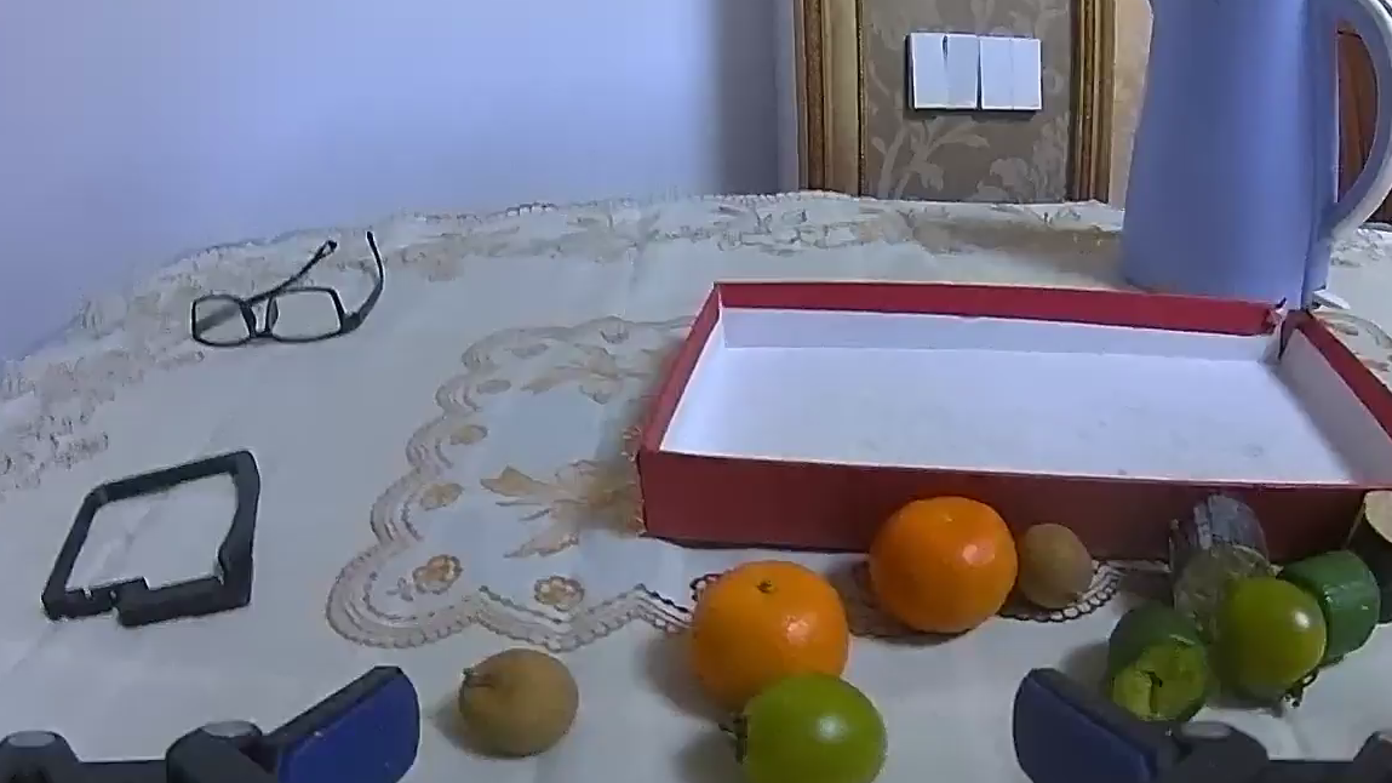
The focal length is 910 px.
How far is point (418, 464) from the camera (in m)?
0.368
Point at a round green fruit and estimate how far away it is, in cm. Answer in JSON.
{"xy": [813, 744], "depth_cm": 19.4}
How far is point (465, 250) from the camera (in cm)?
65.5
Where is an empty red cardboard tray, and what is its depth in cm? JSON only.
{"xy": [1047, 502], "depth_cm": 27.3}
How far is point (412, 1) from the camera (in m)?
0.897
